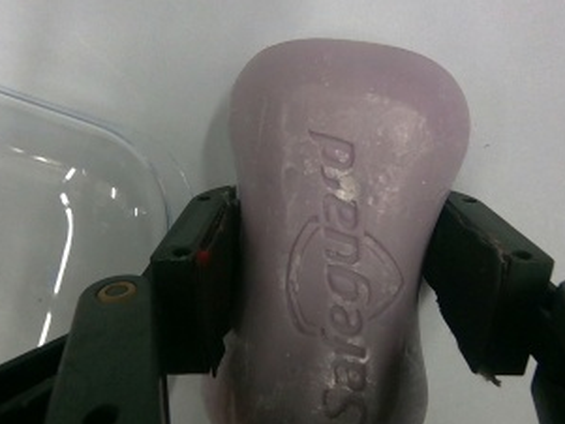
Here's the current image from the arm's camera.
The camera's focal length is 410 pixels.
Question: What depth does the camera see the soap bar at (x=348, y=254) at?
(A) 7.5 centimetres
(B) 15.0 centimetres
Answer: A

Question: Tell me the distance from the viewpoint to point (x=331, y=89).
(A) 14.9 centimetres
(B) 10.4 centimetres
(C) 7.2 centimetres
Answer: C

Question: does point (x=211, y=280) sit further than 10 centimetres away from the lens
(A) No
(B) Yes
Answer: A

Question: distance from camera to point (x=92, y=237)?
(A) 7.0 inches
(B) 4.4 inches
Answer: B

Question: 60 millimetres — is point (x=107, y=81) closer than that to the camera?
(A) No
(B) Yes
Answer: A

